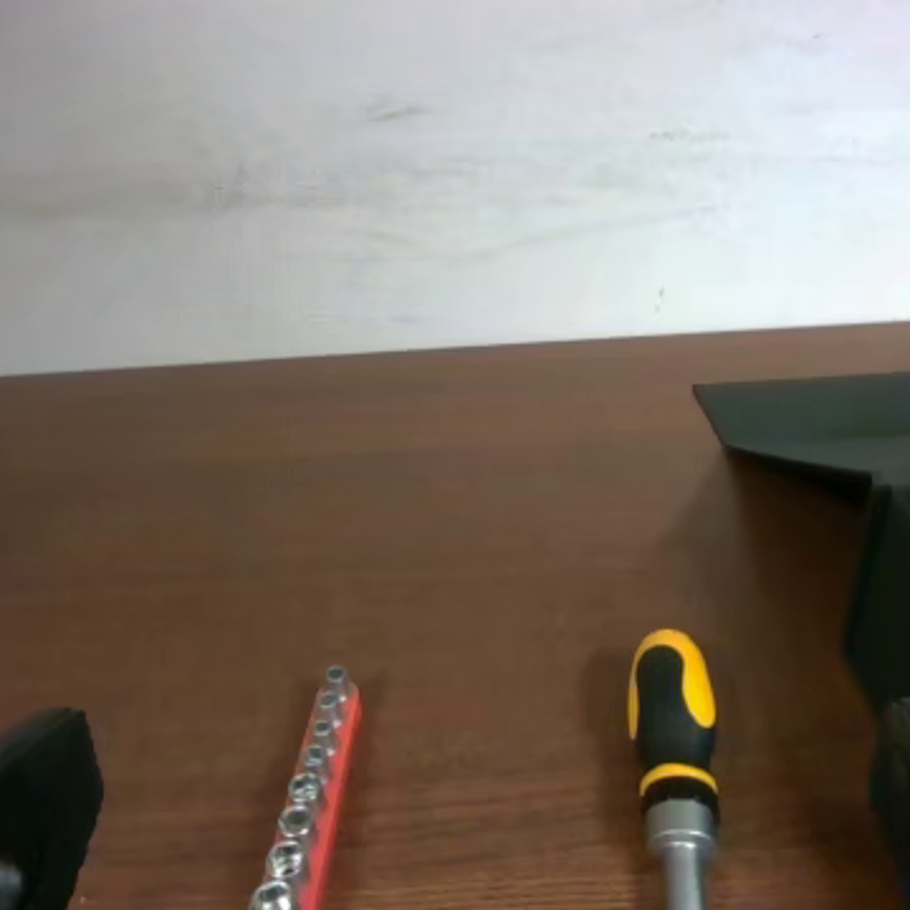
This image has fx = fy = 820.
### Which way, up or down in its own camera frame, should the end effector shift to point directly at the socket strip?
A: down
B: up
A: down

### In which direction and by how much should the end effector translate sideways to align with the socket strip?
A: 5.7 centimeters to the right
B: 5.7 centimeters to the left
B: 5.7 centimeters to the left

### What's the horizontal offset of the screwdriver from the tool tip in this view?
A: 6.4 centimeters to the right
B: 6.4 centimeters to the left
A: 6.4 centimeters to the right

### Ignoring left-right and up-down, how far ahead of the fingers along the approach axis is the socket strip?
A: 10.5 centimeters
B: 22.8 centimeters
A: 10.5 centimeters

